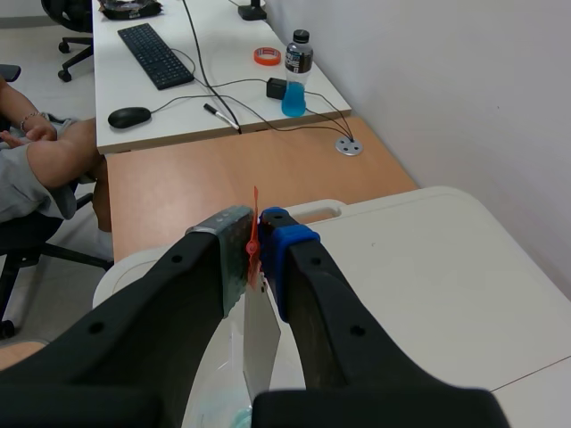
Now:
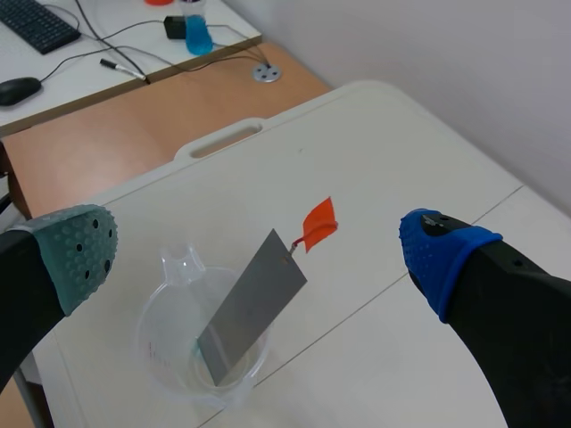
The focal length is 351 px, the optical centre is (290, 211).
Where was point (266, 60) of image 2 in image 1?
[350, 133]
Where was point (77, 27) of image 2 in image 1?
[192, 72]
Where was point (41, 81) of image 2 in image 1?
[151, 113]
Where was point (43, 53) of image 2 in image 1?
[159, 89]
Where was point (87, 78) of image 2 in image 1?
[189, 117]
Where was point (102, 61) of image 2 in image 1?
[205, 105]
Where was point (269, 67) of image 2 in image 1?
[352, 141]
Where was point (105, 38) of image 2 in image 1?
[214, 86]
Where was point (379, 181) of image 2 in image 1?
[446, 295]
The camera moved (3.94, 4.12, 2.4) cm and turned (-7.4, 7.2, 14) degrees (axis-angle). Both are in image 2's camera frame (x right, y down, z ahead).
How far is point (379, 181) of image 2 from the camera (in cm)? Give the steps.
In image 1: (446, 295)
Lens distortion: small
With the camera's turn undone = (446, 295) rotated by (7.4, -7.2, -14) degrees = (403, 214)
Parallax in y = 214 - 181 = 33 px
Pixels from centre = 214 - 211 = 3 px
Depth = (focal length * move down - pixels from centre * move ahead) / parallax = (351 * 4.12 - 3 * 2.4) / 33 = (1446.12 - 7.2) / 33 = 1438.92 / 33 = 43.6 cm
